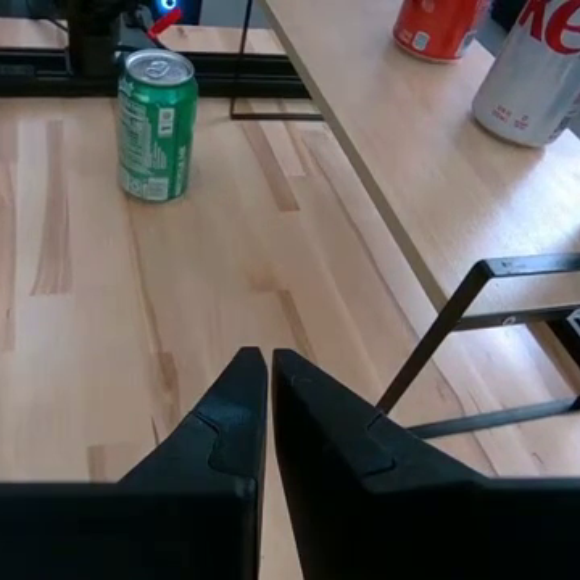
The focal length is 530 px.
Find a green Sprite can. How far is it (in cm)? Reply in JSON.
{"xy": [158, 94], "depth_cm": 40.4}
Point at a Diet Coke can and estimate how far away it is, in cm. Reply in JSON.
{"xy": [571, 37], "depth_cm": 31.0}
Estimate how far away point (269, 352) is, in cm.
40.3
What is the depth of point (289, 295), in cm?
44.3
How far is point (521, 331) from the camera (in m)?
0.456
